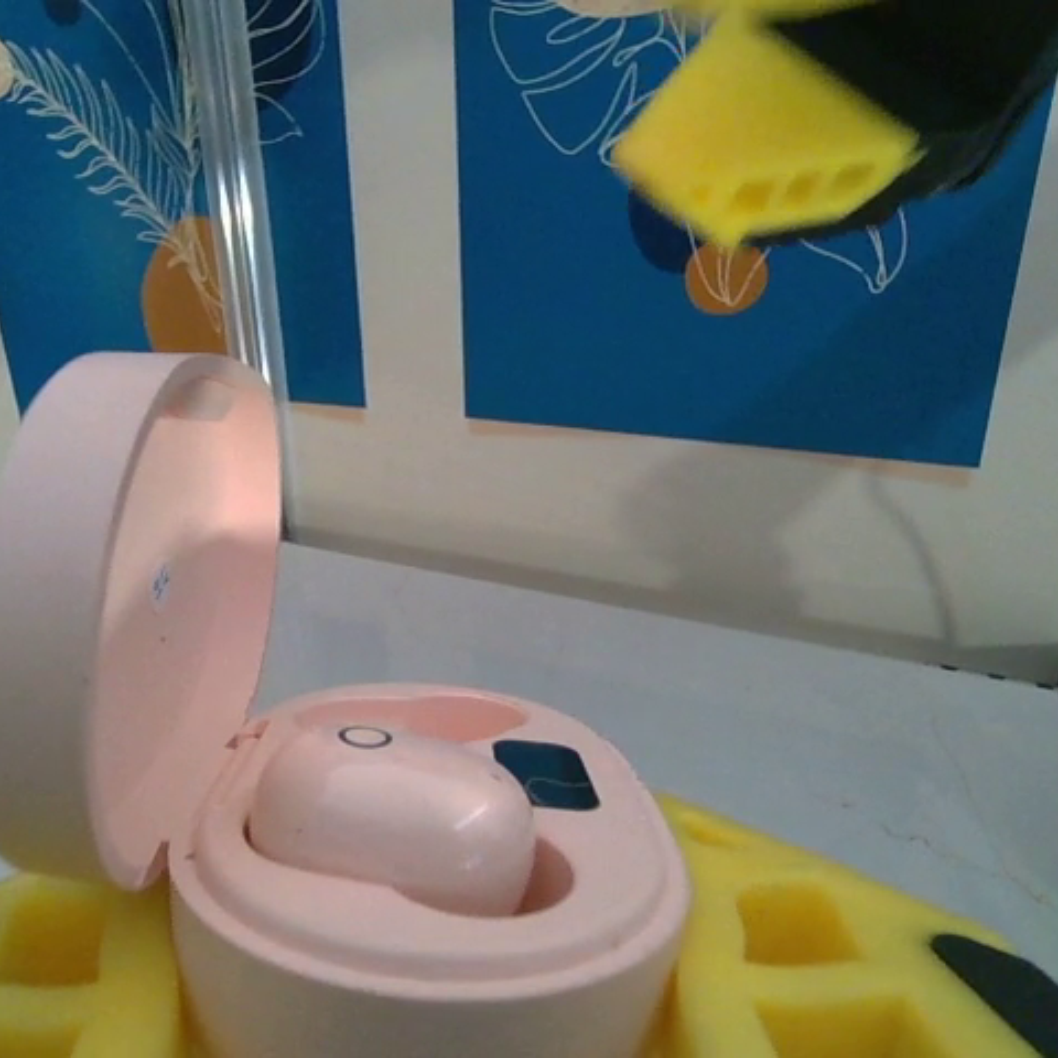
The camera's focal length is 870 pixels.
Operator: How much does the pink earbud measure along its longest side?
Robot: In the real world, the longest dimension of the pink earbud is about 0.021 m.
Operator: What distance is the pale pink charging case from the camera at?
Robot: From where the picture was taken, the pale pink charging case is about 0.051 m away.
